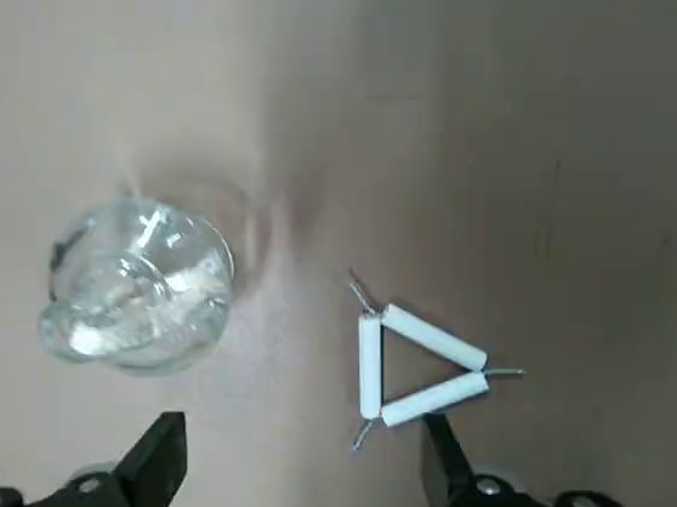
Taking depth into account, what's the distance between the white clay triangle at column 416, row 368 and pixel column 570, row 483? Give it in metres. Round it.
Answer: Estimated: 0.11 m.
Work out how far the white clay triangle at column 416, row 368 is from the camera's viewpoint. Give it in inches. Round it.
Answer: It's 10 in away.
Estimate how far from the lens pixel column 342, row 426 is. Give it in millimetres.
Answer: Somewhere near 253 mm.
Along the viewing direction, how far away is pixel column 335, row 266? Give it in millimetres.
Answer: I'd estimate 232 mm.
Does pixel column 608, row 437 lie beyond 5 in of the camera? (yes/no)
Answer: yes
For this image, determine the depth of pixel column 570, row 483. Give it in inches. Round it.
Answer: About 10 in.
